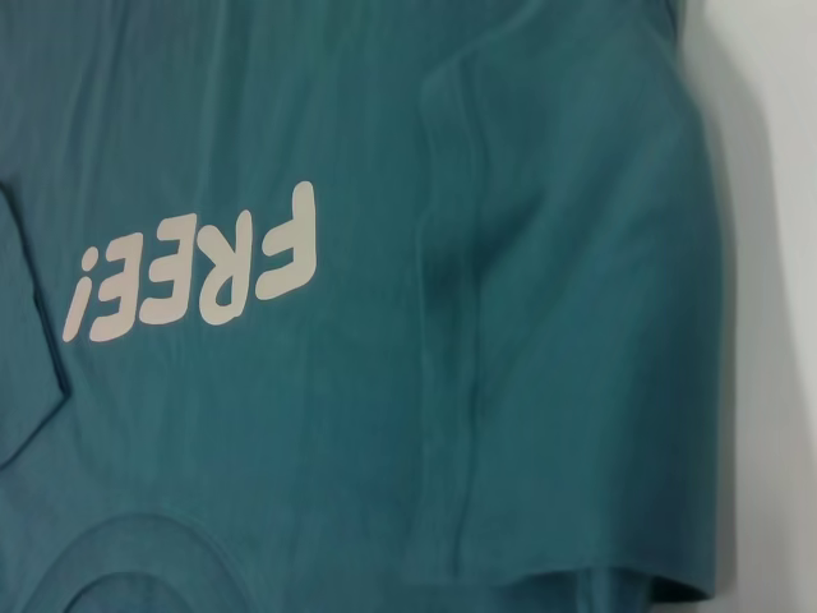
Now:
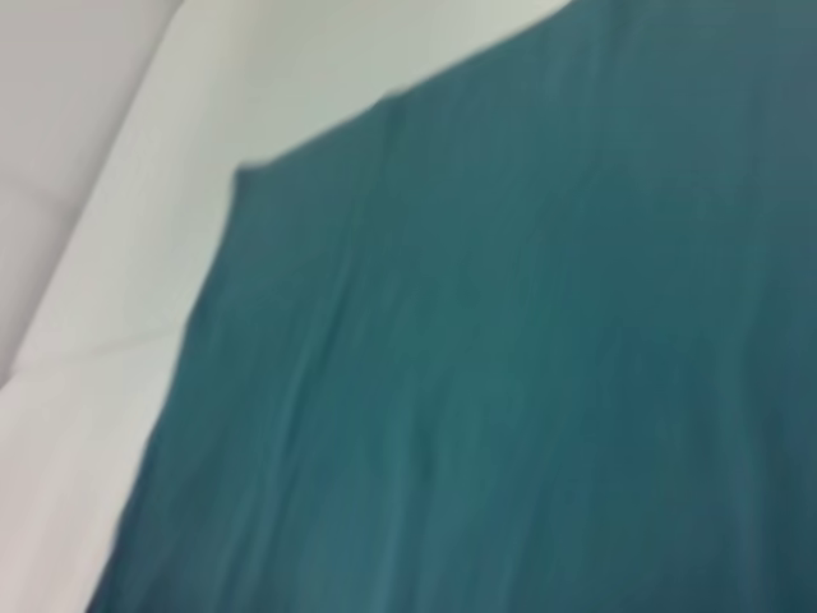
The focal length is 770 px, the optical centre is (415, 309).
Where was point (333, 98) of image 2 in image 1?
out of view
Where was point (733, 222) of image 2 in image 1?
out of view
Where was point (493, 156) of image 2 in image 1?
out of view
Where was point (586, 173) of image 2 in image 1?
out of view
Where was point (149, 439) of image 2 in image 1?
out of view
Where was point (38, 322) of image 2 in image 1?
out of view
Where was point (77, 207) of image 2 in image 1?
out of view
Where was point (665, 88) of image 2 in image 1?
out of view
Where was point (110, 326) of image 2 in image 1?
out of view
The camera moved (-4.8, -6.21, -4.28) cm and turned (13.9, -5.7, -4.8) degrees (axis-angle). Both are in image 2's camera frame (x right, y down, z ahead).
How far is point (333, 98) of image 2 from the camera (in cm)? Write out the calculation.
In image 1: out of view, so can't triangulate
Depth ≈ 68.9 cm
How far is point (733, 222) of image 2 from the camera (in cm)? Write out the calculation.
In image 1: out of view, so can't triangulate
Depth ≈ 36.2 cm
